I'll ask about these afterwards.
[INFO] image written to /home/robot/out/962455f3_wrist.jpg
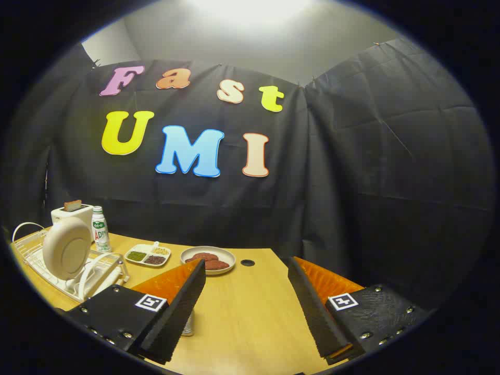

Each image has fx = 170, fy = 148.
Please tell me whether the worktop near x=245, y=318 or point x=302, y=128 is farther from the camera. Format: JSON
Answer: {"value": "point x=302, y=128"}
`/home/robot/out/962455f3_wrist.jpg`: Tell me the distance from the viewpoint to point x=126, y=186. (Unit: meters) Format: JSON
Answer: {"value_m": 0.755}
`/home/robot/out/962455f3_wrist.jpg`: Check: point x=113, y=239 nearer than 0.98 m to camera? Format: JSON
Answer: {"value": true}
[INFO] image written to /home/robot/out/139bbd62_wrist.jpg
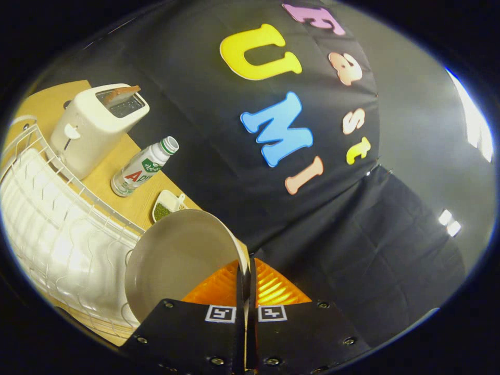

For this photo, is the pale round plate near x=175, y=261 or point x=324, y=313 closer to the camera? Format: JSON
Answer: {"value": "point x=324, y=313"}
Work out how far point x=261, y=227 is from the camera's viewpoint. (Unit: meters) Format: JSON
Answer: {"value_m": 1.147}
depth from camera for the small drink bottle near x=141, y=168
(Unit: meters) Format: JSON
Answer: {"value_m": 0.284}
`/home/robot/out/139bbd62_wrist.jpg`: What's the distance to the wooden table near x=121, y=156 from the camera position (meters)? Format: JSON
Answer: {"value_m": 0.368}
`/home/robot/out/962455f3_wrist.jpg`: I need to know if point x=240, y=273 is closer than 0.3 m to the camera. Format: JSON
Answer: {"value": false}
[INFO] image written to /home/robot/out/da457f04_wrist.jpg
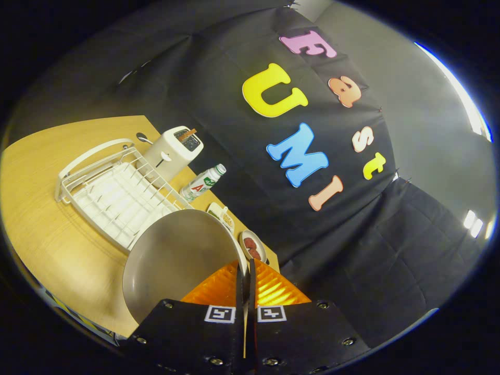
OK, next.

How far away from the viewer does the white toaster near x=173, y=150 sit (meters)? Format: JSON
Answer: {"value_m": 0.415}
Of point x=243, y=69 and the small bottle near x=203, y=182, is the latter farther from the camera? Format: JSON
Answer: {"value": false}
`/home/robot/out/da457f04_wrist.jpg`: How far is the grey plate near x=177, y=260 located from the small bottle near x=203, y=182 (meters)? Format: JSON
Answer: {"value_m": 0.374}
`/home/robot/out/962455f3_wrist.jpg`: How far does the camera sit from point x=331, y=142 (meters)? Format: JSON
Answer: {"value_m": 0.915}
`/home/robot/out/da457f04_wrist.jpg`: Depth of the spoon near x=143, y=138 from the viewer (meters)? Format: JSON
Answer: {"value_m": 0.576}
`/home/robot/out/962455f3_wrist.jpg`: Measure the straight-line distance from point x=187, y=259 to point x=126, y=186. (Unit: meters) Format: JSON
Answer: {"value_m": 0.595}
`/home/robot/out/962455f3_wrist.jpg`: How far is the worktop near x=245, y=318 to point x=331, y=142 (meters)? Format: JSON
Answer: {"value_m": 1.038}
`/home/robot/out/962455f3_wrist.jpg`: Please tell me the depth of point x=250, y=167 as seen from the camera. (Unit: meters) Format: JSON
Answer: {"value_m": 0.981}
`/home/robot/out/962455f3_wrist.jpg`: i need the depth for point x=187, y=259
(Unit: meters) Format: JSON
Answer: {"value_m": 0.509}
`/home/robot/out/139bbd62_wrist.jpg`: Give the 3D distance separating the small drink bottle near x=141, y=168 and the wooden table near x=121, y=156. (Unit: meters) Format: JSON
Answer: {"value_m": 0.180}
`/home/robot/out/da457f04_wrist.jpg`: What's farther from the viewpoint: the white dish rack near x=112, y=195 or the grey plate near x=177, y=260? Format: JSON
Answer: {"value": "white dish rack"}
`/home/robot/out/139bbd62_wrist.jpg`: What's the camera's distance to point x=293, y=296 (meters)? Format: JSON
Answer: {"value_m": 0.078}
